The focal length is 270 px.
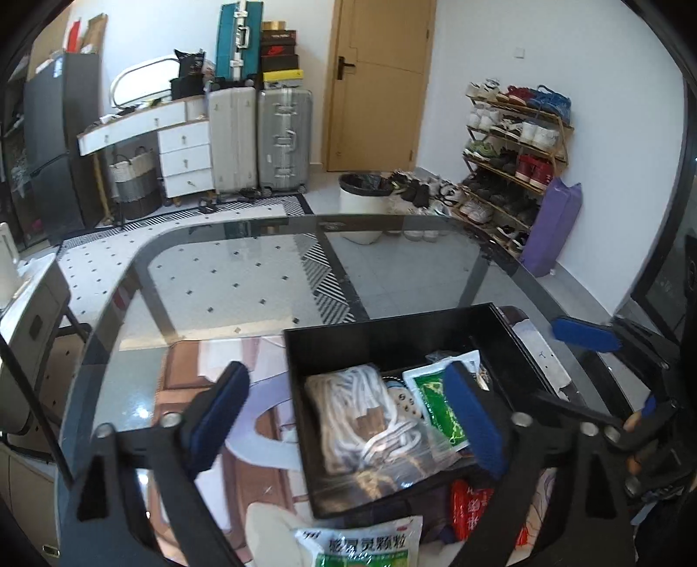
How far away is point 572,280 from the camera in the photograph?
1143 millimetres

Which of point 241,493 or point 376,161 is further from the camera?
point 376,161

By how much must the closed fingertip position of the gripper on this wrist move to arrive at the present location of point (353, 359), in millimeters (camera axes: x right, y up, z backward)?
(5, -18, -69)

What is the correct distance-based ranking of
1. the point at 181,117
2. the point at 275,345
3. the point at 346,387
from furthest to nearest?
the point at 181,117, the point at 275,345, the point at 346,387

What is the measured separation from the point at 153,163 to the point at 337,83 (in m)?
1.53

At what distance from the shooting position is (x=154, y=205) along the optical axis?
56.96 inches

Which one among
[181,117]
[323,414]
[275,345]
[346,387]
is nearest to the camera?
[323,414]

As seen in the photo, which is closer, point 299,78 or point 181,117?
point 181,117

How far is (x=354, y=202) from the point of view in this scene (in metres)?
1.11

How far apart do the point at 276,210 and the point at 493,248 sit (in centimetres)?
130.7

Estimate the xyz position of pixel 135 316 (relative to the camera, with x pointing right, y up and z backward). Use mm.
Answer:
(-260, -32, -253)

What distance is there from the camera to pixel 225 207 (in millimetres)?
1515

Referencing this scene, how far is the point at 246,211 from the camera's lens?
147.9cm

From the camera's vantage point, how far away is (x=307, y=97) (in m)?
1.32

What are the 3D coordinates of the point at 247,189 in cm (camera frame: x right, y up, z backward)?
(-66.5, 66.7, -160.7)

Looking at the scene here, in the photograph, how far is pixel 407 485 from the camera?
10.9 cm

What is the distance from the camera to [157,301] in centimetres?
27.9

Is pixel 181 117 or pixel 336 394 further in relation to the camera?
pixel 181 117

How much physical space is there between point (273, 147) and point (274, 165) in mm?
120

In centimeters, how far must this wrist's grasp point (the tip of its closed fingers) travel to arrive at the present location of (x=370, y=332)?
6.0

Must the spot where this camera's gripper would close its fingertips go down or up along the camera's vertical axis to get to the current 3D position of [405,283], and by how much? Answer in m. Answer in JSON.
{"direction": "up", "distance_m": 0.043}

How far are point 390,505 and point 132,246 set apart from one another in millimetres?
1630

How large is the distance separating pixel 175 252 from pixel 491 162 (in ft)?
5.45

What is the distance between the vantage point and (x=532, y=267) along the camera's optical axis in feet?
3.95

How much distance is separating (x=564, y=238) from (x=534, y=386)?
1.48 m

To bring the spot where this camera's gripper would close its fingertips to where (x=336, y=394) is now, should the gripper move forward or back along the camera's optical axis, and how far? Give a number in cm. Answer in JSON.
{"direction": "forward", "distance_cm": 3.5}

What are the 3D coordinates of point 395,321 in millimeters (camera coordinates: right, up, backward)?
(35, -23, -190)
